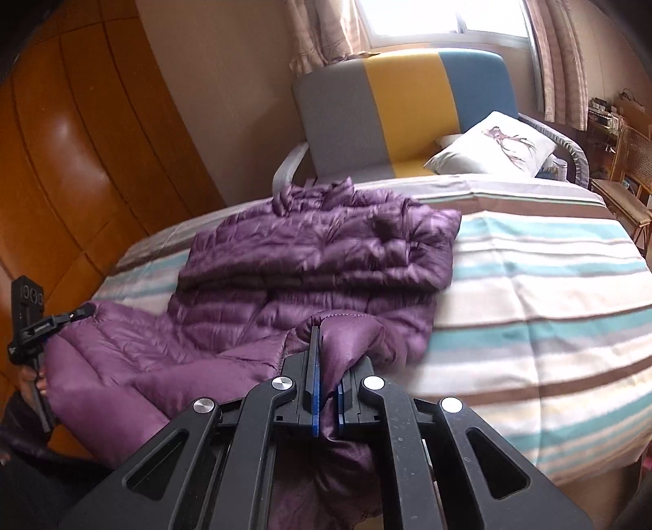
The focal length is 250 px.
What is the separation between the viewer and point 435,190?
0.419 m

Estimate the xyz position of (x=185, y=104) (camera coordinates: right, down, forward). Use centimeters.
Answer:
(-95.6, -113.4, 122.4)

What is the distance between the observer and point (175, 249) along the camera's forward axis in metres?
0.591

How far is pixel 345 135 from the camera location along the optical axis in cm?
101.9

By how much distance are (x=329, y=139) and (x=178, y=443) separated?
3.901 feet

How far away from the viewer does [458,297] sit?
10.08 inches

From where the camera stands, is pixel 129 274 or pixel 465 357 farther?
pixel 129 274

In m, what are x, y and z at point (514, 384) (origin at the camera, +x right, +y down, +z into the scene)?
(0.171, 0.103, 0.164)

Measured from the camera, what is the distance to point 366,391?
76 millimetres

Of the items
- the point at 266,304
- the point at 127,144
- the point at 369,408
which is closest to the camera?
the point at 369,408

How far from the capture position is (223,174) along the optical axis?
5.249 feet

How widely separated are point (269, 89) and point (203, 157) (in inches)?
27.87

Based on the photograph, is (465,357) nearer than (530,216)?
Yes

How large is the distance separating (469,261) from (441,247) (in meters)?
0.069

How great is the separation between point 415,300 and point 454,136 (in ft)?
3.134

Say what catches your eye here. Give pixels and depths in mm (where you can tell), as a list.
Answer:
- rattan chair (628, 179)
- wooden wardrobe (82, 162)
- striped bedspread (530, 285): 228 mm
- white pillow (493, 142): 593 mm

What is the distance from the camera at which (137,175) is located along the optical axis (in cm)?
104.0

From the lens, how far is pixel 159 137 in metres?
1.153
